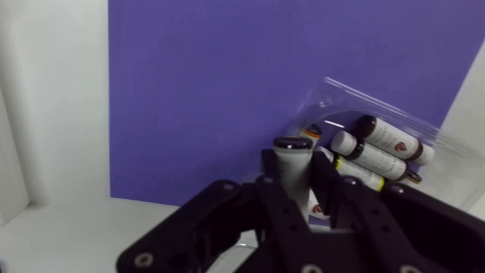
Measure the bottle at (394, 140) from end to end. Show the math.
Real size ≈ 8.2 cm
Opposite edges: (356, 122), (432, 158)
Apparent size = √((432 − 356)² + (158 − 122)²) = 84 px
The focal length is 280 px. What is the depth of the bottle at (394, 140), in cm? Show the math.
Depth = focal length × real size / apparent size = 280 × 8.2 / 84 = 27.3 cm
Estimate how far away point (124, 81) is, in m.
0.259
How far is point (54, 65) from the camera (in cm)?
25.3
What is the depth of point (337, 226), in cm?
13.2
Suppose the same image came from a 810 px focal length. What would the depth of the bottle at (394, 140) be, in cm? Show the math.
Depth = focal length × real size / apparent size = 810 × 8.2 / 84 = 79.1 cm
